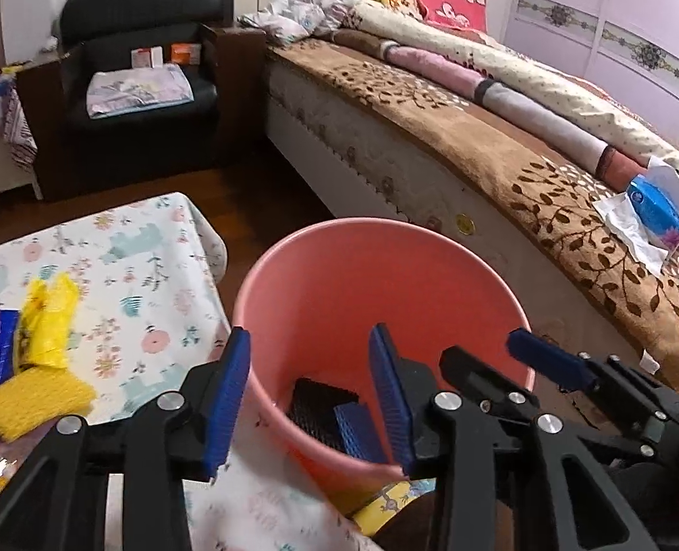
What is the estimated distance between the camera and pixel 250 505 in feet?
0.56

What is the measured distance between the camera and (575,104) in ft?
1.90

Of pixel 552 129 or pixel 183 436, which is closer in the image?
pixel 183 436

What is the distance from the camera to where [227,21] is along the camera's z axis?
4.235 ft

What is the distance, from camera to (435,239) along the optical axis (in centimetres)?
31.1

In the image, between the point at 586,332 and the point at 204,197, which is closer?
the point at 586,332

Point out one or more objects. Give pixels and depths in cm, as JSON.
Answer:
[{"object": "table", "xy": [136, 267], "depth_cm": 27.8}]

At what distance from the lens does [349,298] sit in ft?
1.15

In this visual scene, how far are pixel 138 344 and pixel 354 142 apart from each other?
0.71 metres

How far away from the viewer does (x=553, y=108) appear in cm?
61.8

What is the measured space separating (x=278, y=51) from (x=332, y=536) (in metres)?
1.25

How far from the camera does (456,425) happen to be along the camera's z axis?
72mm

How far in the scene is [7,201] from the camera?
37.39 inches

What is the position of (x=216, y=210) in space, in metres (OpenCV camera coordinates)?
(-0.401, -0.209, 1.098)

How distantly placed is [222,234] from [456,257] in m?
0.86

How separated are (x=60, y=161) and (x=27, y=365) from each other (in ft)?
3.73

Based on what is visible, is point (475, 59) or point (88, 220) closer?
point (88, 220)

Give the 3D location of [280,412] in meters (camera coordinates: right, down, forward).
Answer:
(-0.031, 0.075, 0.180)
